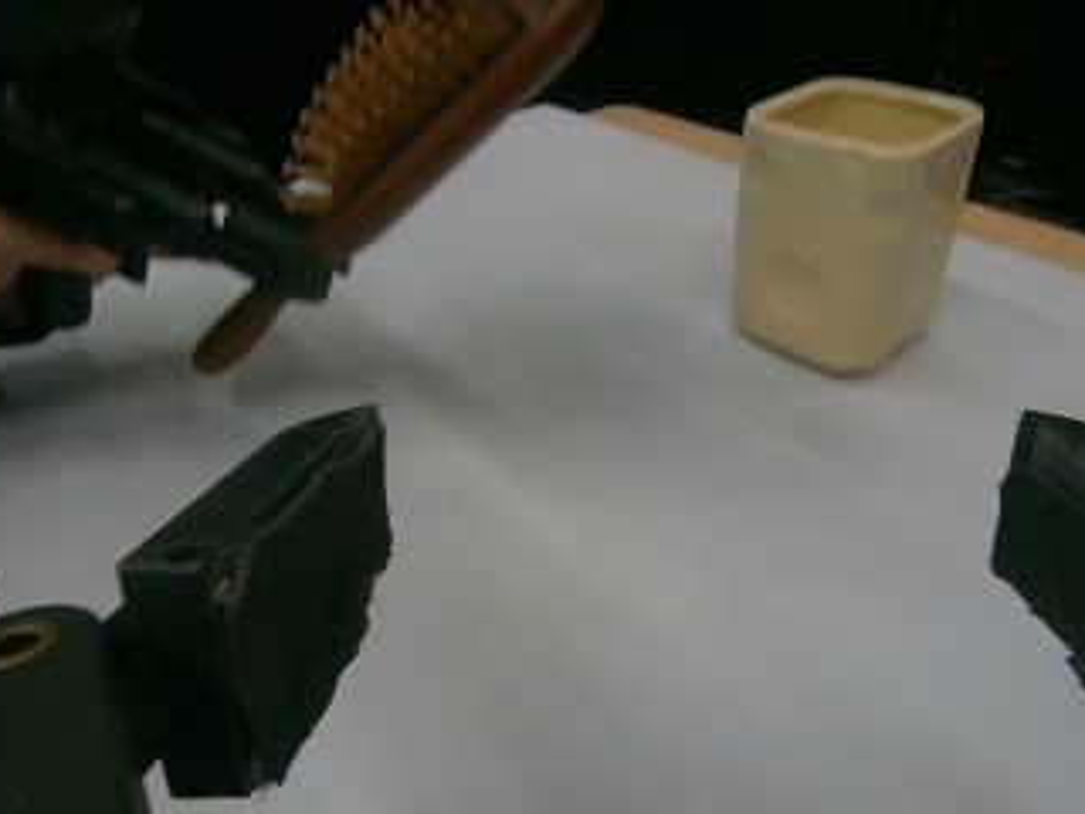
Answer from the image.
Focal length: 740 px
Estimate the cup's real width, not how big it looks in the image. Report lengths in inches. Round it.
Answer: 4 inches.
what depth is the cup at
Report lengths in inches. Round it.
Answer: 12 inches.
